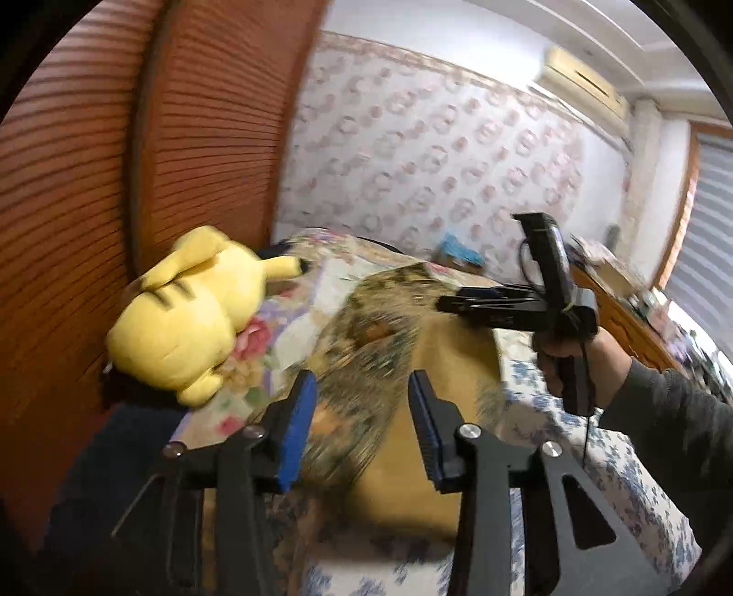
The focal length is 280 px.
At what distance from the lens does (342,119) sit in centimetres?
163.0

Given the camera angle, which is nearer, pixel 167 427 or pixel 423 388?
pixel 423 388

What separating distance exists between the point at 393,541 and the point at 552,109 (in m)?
2.435

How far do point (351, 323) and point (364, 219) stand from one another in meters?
1.821

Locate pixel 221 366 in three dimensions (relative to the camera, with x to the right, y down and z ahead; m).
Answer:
(-0.271, 0.120, 0.478)

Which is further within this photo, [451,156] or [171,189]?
[451,156]

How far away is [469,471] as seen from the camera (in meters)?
0.062

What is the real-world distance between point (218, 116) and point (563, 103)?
2.278 m

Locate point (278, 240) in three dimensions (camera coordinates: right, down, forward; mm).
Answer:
(-663, -492, 2103)

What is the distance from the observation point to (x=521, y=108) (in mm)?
1416

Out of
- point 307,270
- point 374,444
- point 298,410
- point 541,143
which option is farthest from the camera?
point 541,143

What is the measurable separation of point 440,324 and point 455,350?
0.039 metres

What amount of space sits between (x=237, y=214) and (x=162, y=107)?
1.618ft

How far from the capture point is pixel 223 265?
0.510 m

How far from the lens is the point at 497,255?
195.9 centimetres

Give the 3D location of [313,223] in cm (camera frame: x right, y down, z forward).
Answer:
(-37.5, -60.2, 202.1)

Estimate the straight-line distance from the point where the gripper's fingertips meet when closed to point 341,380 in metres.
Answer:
0.081

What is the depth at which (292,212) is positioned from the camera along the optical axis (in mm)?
1994

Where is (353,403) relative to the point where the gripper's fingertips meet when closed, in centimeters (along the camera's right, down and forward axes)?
(-0.6, 3.5, 5.9)

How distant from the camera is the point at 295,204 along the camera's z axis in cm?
196.1

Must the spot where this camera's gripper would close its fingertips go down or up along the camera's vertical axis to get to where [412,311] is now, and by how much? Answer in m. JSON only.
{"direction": "up", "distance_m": 0.027}

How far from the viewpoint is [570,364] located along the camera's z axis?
0.216 m

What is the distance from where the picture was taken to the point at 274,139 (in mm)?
856

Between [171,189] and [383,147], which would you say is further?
[383,147]

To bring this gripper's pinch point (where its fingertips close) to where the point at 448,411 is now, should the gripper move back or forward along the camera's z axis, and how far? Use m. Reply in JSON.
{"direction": "back", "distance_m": 0.043}

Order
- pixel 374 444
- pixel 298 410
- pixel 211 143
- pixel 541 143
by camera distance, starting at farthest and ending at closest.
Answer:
pixel 541 143
pixel 211 143
pixel 374 444
pixel 298 410

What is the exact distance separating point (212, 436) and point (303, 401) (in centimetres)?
40.2
